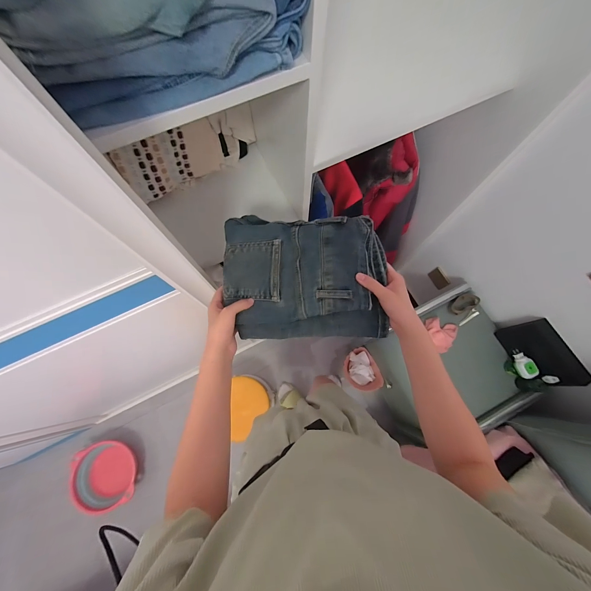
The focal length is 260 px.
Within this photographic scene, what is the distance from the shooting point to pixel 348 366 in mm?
1170

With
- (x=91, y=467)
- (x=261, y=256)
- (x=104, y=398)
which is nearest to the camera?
(x=261, y=256)

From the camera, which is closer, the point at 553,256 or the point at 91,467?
the point at 553,256

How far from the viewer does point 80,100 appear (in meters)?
0.260

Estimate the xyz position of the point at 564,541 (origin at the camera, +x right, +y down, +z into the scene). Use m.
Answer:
(0.206, 0.188, 0.199)

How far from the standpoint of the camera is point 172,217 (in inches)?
27.36

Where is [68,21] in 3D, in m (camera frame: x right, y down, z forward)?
(-0.184, -0.222, 0.211)

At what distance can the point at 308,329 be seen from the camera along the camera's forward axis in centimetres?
43.7

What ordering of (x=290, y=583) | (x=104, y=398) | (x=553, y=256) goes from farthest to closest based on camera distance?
(x=104, y=398) > (x=553, y=256) > (x=290, y=583)

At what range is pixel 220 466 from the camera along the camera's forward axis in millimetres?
354

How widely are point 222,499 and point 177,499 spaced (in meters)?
0.059

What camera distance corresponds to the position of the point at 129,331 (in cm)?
137.6

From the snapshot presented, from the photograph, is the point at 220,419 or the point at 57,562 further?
the point at 57,562

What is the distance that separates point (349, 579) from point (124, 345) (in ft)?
4.966

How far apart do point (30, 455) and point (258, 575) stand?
1.529 metres

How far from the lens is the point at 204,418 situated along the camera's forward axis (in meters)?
0.354

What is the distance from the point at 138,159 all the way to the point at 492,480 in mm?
827

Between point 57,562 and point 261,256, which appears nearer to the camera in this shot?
point 261,256

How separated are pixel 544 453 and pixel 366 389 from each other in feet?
1.894

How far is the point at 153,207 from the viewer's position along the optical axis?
0.653m

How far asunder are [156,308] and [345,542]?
59.35 inches

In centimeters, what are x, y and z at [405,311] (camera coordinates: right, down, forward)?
(17.2, 2.6, 40.7)

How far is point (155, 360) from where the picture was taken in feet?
4.895
